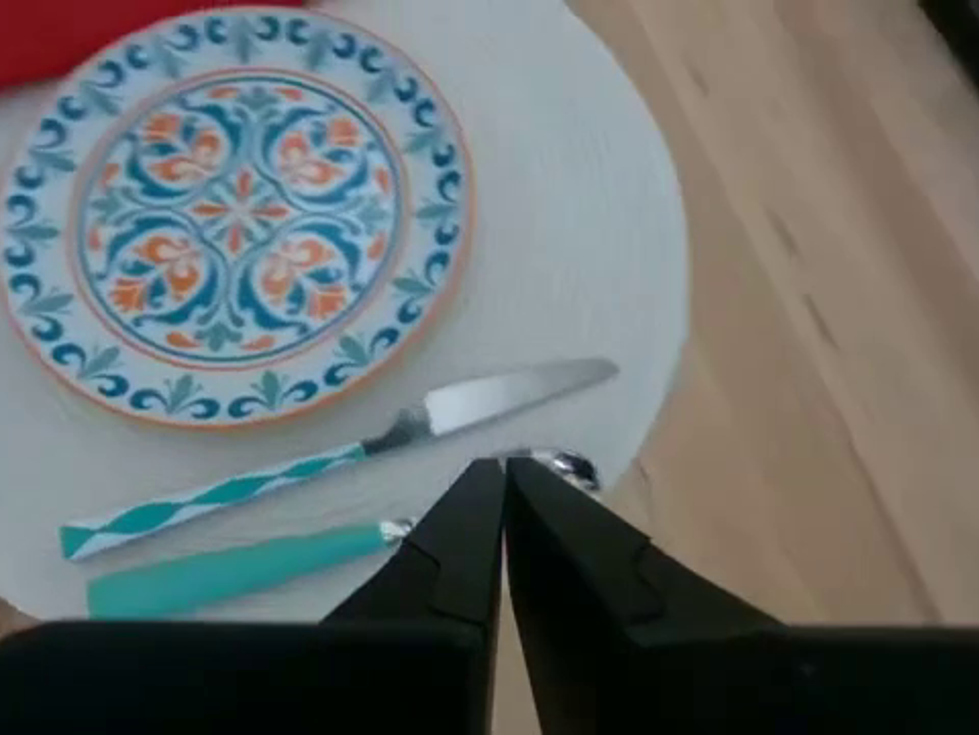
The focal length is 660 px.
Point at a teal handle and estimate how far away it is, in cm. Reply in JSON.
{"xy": [172, 589], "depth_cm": 23.9}
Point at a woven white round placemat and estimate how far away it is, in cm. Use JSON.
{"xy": [9, 458], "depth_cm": 26.4}
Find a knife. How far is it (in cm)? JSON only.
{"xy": [466, 405], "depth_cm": 26.8}
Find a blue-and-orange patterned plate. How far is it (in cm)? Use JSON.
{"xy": [235, 223], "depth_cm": 28.9}
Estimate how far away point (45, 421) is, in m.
0.268
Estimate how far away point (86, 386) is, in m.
0.254
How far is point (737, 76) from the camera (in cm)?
32.0
